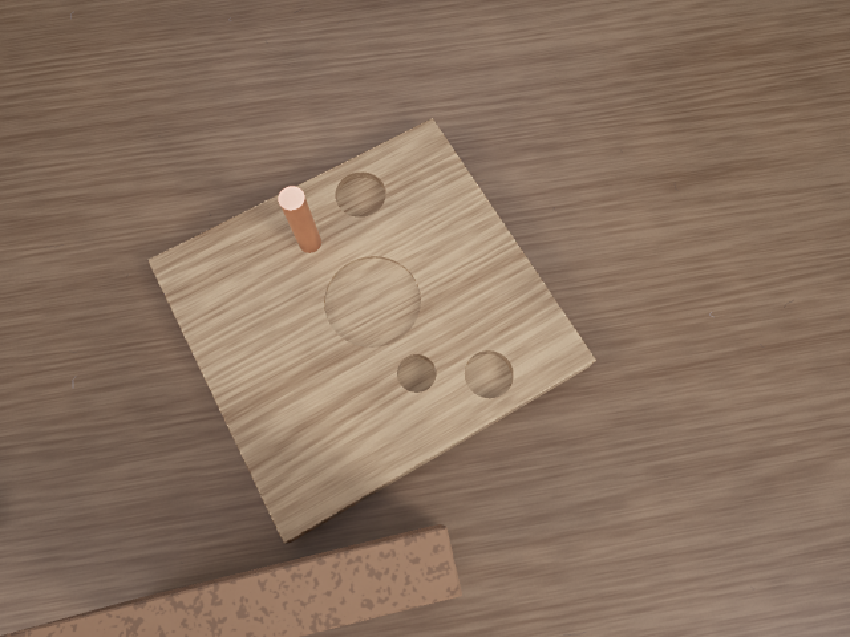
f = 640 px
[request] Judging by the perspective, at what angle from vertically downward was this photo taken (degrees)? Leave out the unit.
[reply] 17
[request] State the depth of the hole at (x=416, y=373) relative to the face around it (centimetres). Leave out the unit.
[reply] 1
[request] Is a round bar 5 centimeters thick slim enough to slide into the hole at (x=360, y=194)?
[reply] No
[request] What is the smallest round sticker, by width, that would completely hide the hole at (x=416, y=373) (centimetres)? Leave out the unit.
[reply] 2
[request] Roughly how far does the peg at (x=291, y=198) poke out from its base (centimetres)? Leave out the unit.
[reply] 5
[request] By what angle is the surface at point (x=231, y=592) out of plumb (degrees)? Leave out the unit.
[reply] 90
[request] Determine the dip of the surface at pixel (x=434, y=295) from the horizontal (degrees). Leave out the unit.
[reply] 0
